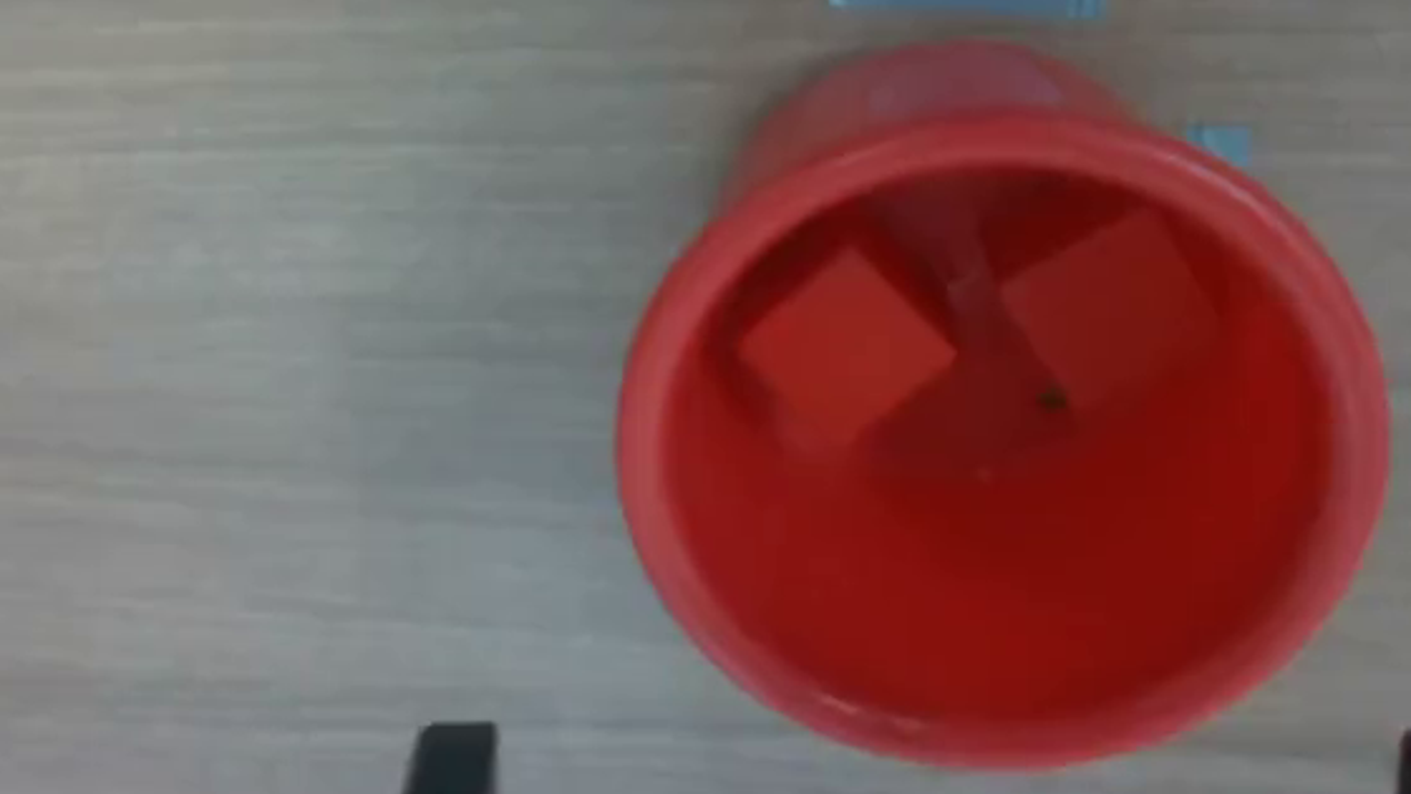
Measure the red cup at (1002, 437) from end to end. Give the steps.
Physical size: about 9.3 cm
Edge pixels: (690, 246), (1313, 628)
Size in the image = sqrt((1313 - 690)^2 + (628 - 246)^2) = 731 px
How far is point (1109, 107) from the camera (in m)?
0.219
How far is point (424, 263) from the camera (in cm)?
27.6
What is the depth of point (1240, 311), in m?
0.222
